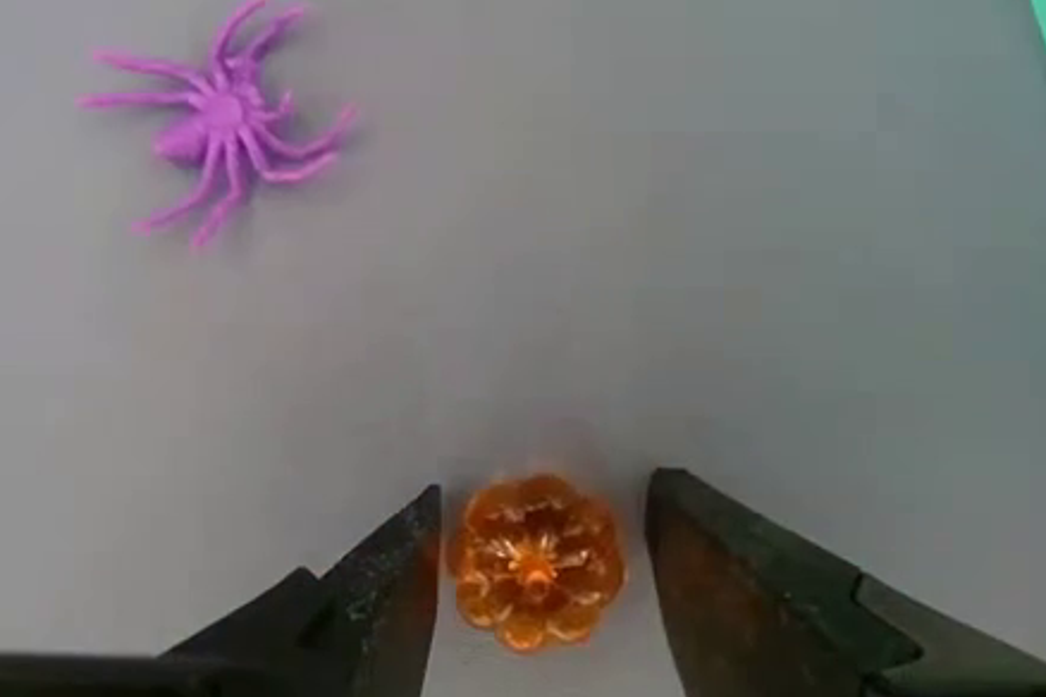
estimated depth of the small orange pumpkin trinket at (533, 564) - 98 millimetres
breadth of the small orange pumpkin trinket at (533, 564) - 22 millimetres
distance between the small orange pumpkin trinket at (533, 564) and the purple spider at (223, 113) - 69 millimetres
